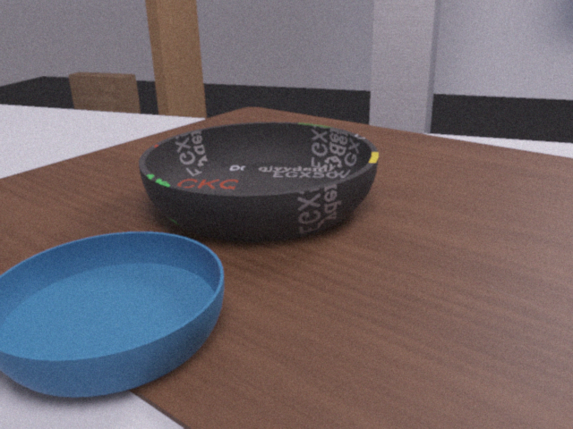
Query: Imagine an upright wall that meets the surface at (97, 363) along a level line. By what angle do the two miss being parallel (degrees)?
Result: 2°
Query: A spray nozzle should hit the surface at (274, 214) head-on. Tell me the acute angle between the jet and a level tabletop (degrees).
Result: 10°
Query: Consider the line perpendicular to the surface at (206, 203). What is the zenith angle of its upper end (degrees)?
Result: 87°
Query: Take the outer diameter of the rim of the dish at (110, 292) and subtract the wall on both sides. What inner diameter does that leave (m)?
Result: 0.086 m
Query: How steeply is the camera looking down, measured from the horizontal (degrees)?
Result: 24°
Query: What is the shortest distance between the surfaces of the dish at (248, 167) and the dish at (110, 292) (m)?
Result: 0.023 m
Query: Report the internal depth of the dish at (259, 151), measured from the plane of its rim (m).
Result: 0.026 m
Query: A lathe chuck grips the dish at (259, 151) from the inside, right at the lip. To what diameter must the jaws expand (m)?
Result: 0.129 m
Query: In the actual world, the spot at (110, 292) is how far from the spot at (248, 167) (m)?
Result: 0.161 m
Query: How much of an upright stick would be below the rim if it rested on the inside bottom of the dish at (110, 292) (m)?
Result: 0.014 m
